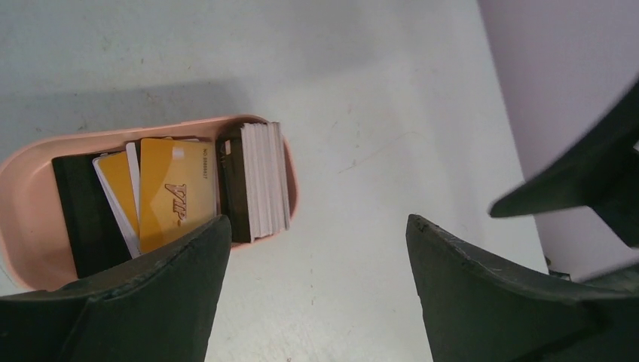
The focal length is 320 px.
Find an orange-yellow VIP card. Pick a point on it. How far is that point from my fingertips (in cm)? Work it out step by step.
Where the fingertips would meet: at (317, 221), depth ≈ 14.9 cm
Orange-yellow VIP card: at (176, 161), depth ≈ 25.2 cm
Ahead = object depth − fingertip depth = 25.2 − 14.9 = 10.3 cm
Right of the fingertips ≈ -11.1 cm
Down from the fingertips ≈ -3.4 cm
Straight-line distance = √(ahead² + right² + down²) = √(10.3² + (-11.1)² + (-3.4)²) = 15.5 cm
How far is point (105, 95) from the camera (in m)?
0.240
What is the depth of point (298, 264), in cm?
32.2
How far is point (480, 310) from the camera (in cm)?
8.0
